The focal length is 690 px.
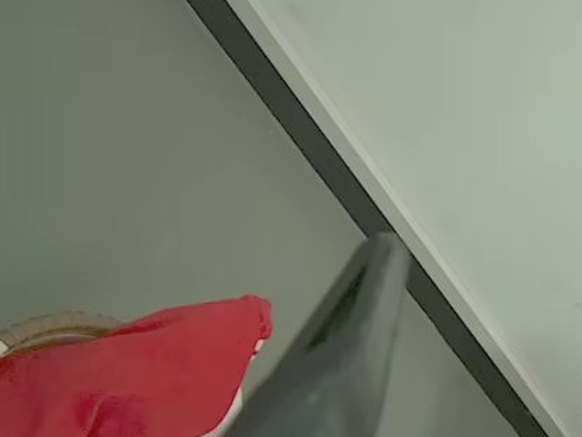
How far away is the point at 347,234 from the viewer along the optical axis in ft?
2.79

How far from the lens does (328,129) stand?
2.591ft

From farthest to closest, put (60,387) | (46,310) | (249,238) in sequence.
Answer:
(249,238)
(46,310)
(60,387)

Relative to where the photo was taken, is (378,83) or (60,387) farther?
(378,83)

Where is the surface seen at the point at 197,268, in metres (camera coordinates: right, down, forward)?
(-0.079, 0.045, 0.687)

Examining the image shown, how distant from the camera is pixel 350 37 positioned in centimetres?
72.7

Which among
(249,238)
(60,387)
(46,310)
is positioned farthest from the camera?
(249,238)

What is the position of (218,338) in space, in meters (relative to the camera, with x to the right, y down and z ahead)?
(-0.038, 0.069, 0.428)

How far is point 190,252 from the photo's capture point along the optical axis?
2.248 feet

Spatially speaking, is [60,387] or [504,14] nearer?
[60,387]

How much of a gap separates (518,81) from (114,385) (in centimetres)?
47.5

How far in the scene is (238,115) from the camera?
78.7 cm

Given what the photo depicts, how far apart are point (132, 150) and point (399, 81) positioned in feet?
0.87

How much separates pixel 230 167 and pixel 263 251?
9.2 cm

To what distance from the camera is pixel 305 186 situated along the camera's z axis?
2.707ft

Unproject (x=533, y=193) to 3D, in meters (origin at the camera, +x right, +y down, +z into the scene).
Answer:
(0.266, -0.027, 0.739)

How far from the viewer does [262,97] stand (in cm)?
81.4

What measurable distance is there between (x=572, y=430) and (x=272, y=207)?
54.8 cm

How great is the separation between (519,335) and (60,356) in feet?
2.06

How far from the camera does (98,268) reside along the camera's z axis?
0.62 meters

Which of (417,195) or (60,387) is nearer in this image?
(60,387)

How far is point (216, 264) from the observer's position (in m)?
0.70

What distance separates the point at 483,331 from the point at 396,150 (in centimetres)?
27.6
